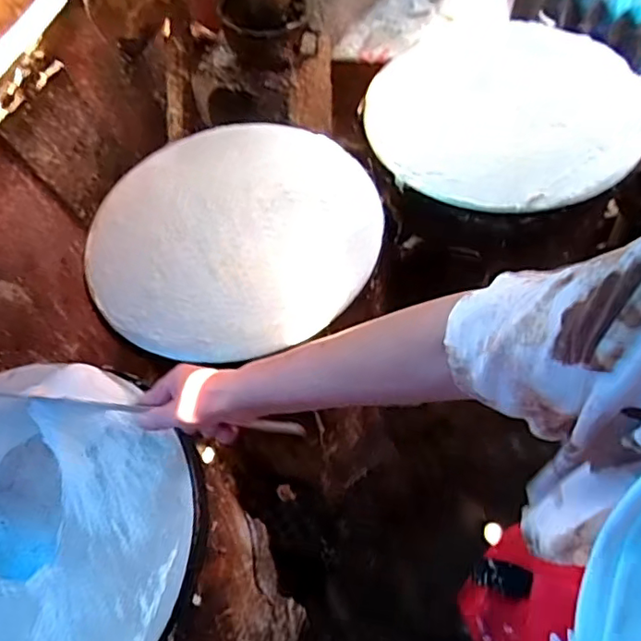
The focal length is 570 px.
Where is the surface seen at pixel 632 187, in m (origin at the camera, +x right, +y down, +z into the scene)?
(0.478, -0.204, 0.879)

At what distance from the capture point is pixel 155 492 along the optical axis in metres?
0.580

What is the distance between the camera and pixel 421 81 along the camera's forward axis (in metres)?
0.899

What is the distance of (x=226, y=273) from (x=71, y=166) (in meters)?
0.467

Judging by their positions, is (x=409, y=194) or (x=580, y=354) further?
(x=409, y=194)

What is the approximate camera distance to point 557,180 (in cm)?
74.4

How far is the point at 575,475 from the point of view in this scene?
0.343 m

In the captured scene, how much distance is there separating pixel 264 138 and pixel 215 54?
1.003 feet

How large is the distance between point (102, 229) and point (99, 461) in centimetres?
32.2

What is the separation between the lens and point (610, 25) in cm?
154.6

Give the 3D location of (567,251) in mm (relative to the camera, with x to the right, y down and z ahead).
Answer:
(378, -105, 878)

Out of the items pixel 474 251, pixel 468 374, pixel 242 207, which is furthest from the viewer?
pixel 474 251

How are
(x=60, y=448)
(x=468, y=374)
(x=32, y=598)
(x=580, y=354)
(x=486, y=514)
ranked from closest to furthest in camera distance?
(x=580, y=354), (x=468, y=374), (x=32, y=598), (x=60, y=448), (x=486, y=514)

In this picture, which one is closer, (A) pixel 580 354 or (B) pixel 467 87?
(A) pixel 580 354

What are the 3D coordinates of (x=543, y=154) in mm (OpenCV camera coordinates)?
(301, -224, 774)

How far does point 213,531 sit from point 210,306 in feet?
0.844

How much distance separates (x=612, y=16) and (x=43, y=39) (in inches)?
55.81

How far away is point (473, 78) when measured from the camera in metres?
0.892

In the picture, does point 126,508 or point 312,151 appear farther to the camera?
point 312,151

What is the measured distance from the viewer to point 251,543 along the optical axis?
843mm

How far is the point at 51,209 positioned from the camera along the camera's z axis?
3.247 feet

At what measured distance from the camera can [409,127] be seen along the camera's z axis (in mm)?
821

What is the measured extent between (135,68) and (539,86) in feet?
2.305
